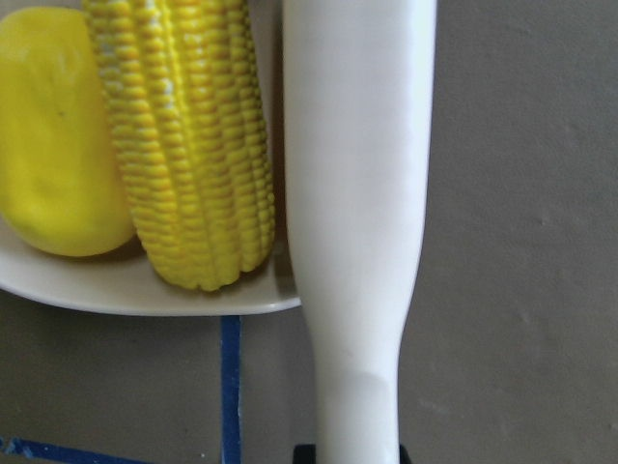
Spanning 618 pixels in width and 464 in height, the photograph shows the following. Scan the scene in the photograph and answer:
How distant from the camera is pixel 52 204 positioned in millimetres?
159

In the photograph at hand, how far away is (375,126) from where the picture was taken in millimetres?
107

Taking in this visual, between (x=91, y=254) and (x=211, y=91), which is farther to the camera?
(x=91, y=254)

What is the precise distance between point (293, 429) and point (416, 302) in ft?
0.287

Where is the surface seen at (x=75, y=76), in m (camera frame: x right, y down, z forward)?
(-0.077, -0.051, 0.147)

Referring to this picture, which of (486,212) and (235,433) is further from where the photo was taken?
(235,433)

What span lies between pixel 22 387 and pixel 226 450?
0.122 meters

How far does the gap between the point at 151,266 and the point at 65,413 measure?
0.404 feet

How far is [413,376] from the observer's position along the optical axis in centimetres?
19.9

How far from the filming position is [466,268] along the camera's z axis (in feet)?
0.614

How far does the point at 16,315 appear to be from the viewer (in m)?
0.240

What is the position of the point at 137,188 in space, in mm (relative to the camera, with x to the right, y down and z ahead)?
(-56, -13, 144)

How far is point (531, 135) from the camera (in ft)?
0.571

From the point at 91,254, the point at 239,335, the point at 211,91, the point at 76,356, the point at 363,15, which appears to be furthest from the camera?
the point at 76,356

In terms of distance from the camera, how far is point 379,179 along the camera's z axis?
0.357 feet

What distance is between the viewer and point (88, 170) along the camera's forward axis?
0.154m

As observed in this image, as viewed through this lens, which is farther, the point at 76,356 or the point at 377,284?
the point at 76,356

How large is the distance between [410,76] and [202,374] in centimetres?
17.5

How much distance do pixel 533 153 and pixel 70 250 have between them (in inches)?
7.22

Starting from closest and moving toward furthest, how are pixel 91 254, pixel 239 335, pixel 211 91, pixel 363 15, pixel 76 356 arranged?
pixel 363 15
pixel 211 91
pixel 91 254
pixel 239 335
pixel 76 356

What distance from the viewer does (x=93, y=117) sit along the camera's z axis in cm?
15.0

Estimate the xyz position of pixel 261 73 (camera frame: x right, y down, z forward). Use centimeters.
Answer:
(-2.0, -6.3, 18.0)

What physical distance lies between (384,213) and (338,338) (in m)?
0.035
